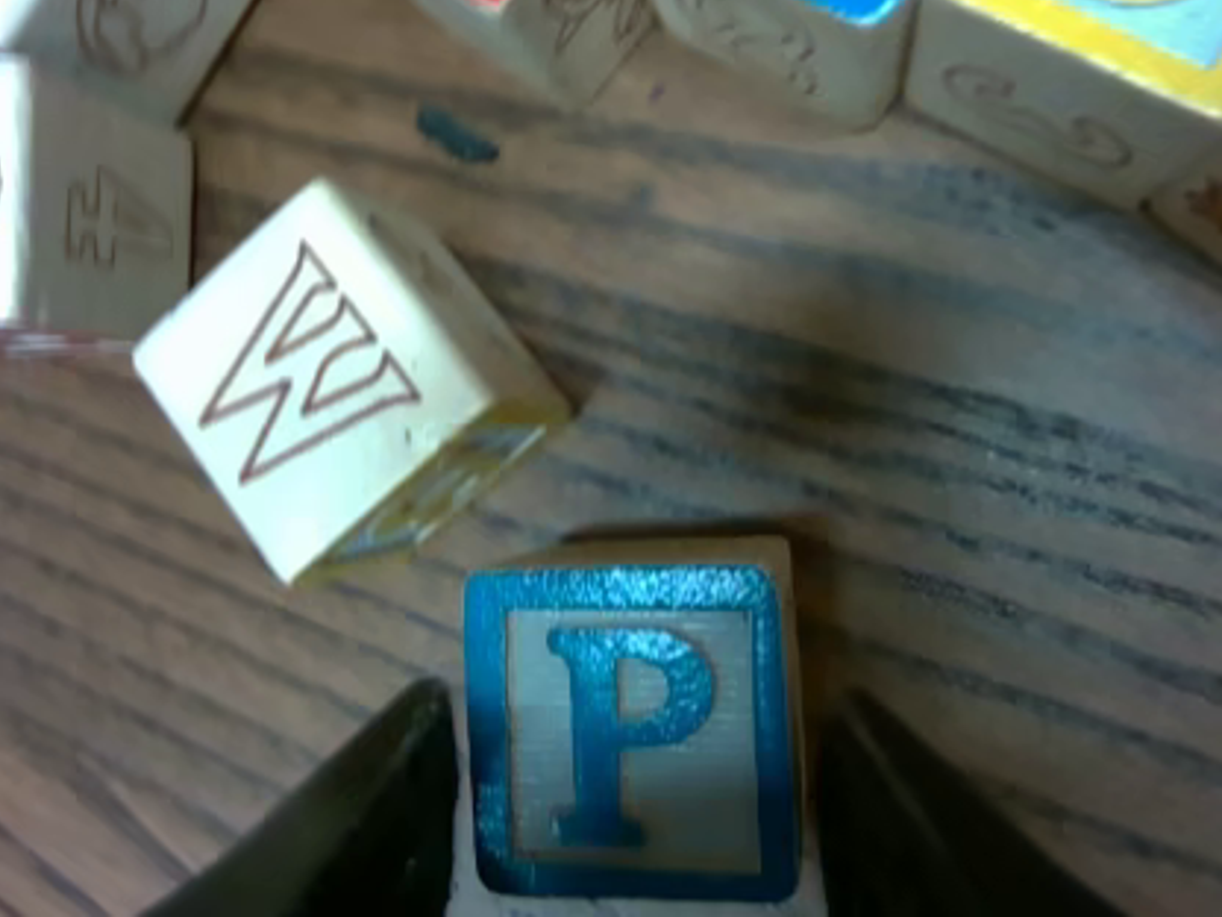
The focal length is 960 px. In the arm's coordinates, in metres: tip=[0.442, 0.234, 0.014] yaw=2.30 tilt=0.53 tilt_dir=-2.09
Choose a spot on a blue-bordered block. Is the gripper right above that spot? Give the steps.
Blue-bordered block: pixel (630, 653)
Spot straight below the gripper: (629, 733)
Error right in the picture ≈ 0.002 m
Error up in the picture ≈ 0.009 m
Picture right, in the arm's axes = (cos(yaw), sin(yaw)) = (cos(2.30), sin(2.30)) = (-0.666, 0.746)
Picture up, in the arm's axes = (-sin(yaw), cos(yaw)) = (-0.746, -0.666)
Move = error right · picture right + error up · picture up = 0.002 · (-0.666, 0.746) + 0.009 · (-0.746, -0.666) = (-0.008, -0.005) m
New position = tip + move = (0.442, 0.234) + (-0.008, -0.005) = (0.434, 0.229) m
Length of the move = √((-0.008)² + (-0.005)²) = 0.009 m
Lined up (within 0.02 m)? 0.009 < 0.02, so yes
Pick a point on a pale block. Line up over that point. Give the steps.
Pale block: pixel (351, 386)
Spot straight below the gripper: (629, 733)
Error right in the picture ≈ -0.027 m
Error up in the picture ≈ 0.035 m
Picture right, in the arm's axes = (cos(yaw), sin(yaw)) = (cos(2.30), sin(2.30)) = (-0.666, 0.746)
Picture up, in the arm's axes = (-sin(yaw), cos(yaw)) = (-0.746, -0.666)
Move = error right · picture right + error up · picture up = -0.027 · (-0.666, 0.746) + 0.035 · (-0.746, -0.666) = (-0.008, -0.043) m
New position = tip + move = (0.442, 0.234) + (-0.008, -0.043) = (0.434, 0.191) m
Length of the move = √((-0.008)² + (-0.043)²) = 0.044 m
Lined up already (within 0.02 m)? 0.044 ≥ 0.02, so no
